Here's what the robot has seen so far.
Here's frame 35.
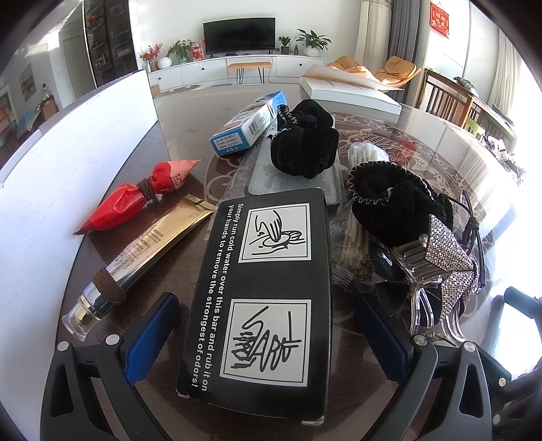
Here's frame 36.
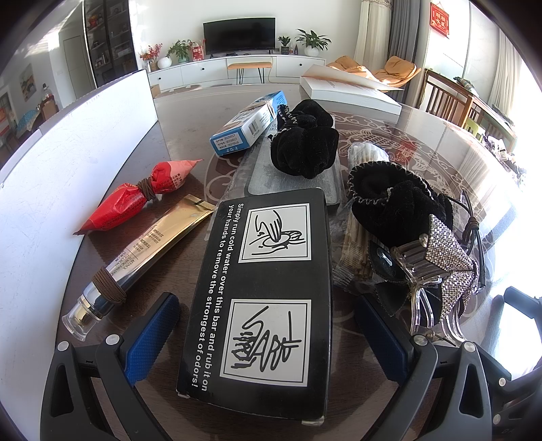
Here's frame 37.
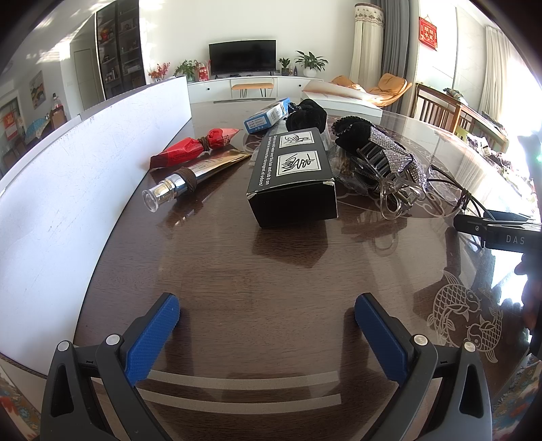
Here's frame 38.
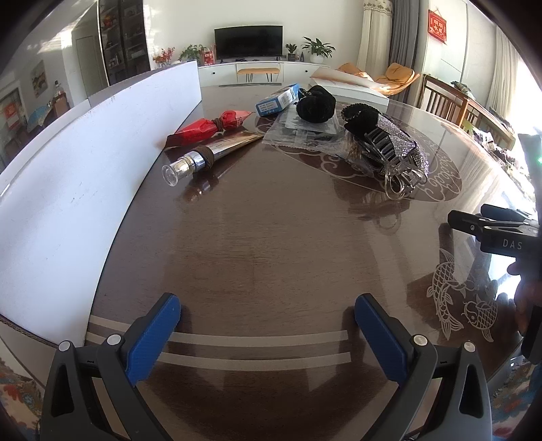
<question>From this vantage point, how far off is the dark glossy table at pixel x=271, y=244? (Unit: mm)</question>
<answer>144</answer>
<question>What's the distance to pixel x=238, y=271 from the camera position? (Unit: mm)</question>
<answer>131</answer>
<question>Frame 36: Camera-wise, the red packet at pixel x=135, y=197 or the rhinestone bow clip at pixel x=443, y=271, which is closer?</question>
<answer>rhinestone bow clip</answer>
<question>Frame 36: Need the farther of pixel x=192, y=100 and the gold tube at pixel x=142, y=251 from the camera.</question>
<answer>pixel x=192, y=100</answer>
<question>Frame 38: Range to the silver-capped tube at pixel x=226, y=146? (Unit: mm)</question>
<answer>200</answer>
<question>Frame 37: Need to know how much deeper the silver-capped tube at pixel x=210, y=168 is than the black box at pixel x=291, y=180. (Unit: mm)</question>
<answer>64</answer>
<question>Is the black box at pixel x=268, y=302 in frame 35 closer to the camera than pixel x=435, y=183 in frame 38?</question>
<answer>Yes.</answer>
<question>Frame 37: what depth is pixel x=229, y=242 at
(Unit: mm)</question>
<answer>149</answer>
